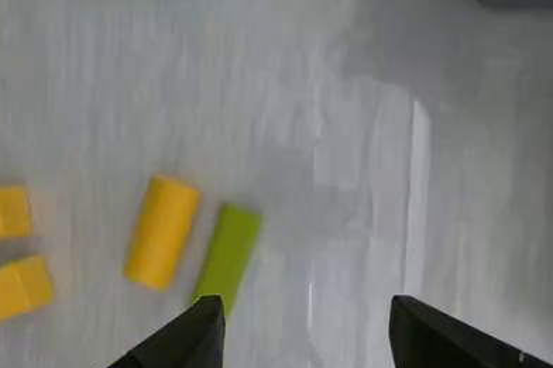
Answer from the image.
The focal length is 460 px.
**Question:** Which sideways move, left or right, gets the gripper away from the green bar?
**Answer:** right

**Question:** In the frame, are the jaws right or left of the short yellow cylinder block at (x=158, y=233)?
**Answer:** right

